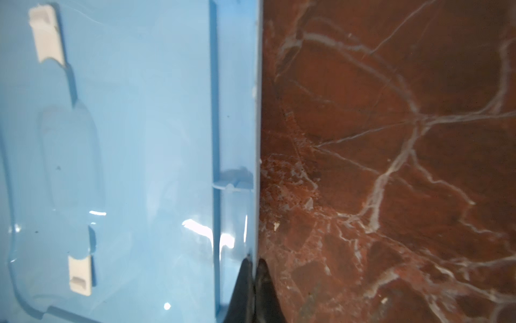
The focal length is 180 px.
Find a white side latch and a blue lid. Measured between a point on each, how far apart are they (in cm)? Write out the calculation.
White side latch: pixel (79, 266), depth: about 15.1 cm
Blue lid: pixel (129, 131), depth: about 12.7 cm
Difference across the image: about 11.7 cm
Depth difference = 15.1 - 12.7 = 2.4 cm
Straight-line distance = sqrt(difference across the image^2 + depth difference^2) = sqrt(11.7^2 + 2.4^2) = 11.9 cm
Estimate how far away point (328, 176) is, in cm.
13.2
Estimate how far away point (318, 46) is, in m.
0.121
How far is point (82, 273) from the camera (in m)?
0.152
